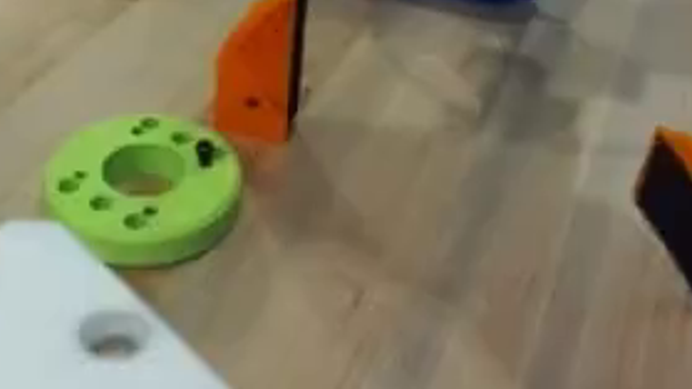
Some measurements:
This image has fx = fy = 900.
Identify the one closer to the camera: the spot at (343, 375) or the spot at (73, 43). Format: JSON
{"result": "spot at (343, 375)"}

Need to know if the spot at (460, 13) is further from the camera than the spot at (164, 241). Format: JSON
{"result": true}

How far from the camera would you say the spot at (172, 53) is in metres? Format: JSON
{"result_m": 0.516}

